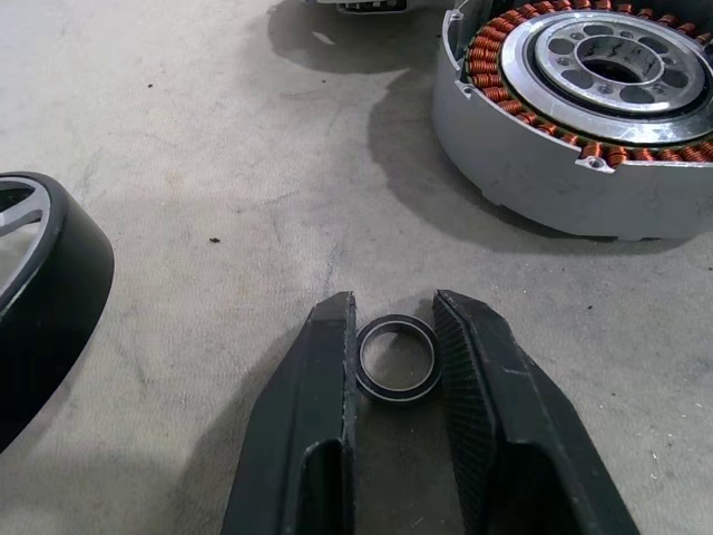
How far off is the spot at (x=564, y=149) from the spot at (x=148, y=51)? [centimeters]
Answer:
~15.2 centimeters
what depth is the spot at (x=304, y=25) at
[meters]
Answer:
It's about 0.172 meters away.
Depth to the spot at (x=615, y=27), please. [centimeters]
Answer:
12.5 centimeters from the camera.
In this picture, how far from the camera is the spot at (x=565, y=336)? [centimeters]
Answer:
About 9.7 centimeters.
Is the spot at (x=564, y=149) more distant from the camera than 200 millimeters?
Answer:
no
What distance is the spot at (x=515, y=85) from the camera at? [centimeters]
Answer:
It's 11.3 centimeters away.
